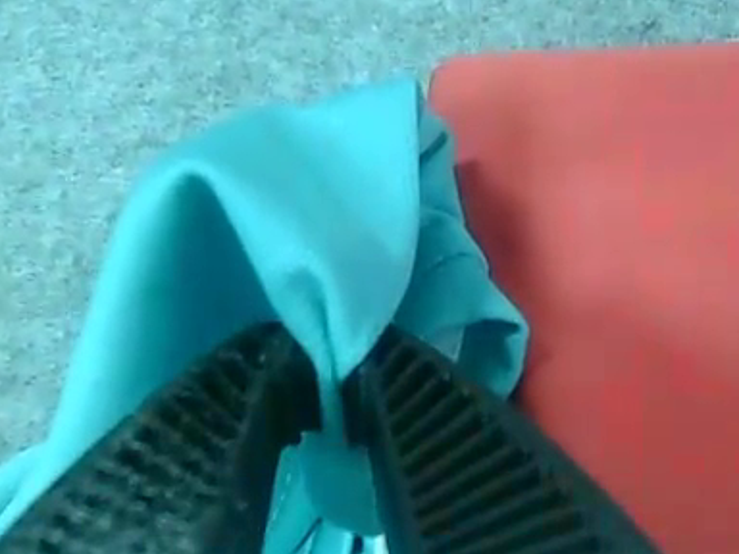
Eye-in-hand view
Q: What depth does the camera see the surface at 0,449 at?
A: 188 millimetres
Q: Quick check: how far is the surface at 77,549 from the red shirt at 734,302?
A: 113 millimetres
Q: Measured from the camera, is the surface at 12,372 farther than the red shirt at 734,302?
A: Yes
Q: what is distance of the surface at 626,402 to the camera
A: 151 millimetres
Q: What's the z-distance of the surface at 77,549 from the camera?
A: 89 millimetres
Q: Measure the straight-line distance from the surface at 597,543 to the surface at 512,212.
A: 86 millimetres
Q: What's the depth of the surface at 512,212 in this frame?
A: 167 millimetres
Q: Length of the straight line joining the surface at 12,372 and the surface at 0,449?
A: 16 millimetres
